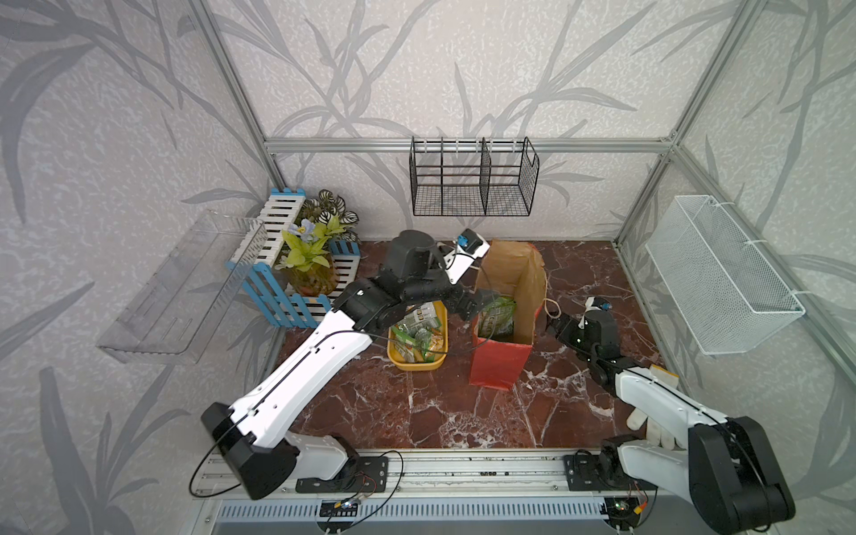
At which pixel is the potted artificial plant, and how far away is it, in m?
(310, 258), 0.851 m
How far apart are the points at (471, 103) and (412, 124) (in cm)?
17.7
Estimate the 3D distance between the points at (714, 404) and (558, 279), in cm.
52.1
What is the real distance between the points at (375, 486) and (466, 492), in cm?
20.3
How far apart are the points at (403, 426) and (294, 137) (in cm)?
86.0
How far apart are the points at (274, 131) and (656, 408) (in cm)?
112.4
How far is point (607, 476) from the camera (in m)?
0.680
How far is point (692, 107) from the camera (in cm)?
87.2
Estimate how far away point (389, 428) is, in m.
0.820
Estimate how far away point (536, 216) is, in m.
1.208
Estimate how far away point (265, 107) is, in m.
0.891
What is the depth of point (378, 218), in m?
1.217
